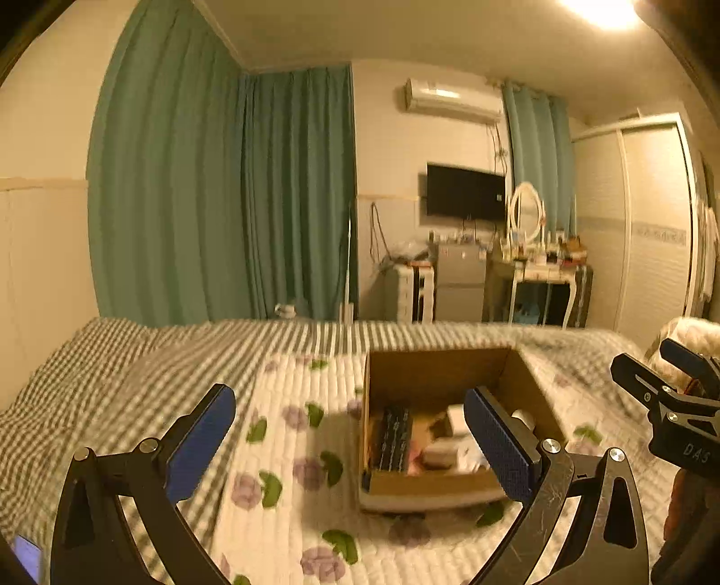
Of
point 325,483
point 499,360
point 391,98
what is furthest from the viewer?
point 391,98

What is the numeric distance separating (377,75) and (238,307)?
232.2 cm

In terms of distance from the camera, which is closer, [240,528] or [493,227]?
[240,528]

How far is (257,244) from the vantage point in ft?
7.147

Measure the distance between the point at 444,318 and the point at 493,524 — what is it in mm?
1818

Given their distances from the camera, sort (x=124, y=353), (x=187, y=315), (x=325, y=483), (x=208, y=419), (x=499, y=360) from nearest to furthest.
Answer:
(x=208, y=419)
(x=325, y=483)
(x=499, y=360)
(x=124, y=353)
(x=187, y=315)

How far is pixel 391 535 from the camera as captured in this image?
0.221m

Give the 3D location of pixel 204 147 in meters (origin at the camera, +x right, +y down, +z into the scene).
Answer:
(-0.889, -0.987, 1.321)

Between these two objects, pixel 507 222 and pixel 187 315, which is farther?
pixel 507 222

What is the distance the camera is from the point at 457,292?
1.896 metres

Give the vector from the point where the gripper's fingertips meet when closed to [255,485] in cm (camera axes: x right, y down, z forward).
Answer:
(-10.4, 16.2, 11.9)

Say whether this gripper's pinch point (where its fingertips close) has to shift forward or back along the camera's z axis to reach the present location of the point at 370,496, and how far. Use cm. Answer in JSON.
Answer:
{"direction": "forward", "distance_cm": 9.0}

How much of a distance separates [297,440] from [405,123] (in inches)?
94.32

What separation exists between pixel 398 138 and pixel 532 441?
2404 millimetres

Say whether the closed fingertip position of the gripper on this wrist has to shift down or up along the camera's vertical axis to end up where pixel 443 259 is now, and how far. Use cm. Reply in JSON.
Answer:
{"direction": "up", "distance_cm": 37.1}

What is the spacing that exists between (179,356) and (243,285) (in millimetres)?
1854

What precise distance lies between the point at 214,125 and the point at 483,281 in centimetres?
221.5

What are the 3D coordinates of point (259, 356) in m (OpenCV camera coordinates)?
(-0.162, 0.087, 0.480)

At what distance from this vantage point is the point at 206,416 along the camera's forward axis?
8.0 cm

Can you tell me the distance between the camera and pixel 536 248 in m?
1.949

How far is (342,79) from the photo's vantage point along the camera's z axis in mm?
1819

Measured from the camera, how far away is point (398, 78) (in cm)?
179.0

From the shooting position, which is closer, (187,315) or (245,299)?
(187,315)

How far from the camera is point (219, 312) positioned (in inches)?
65.03

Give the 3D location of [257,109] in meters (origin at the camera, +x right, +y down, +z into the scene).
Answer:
(-0.803, -1.739, 1.871)

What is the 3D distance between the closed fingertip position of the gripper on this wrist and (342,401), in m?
0.312

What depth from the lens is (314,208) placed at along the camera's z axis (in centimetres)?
213.8
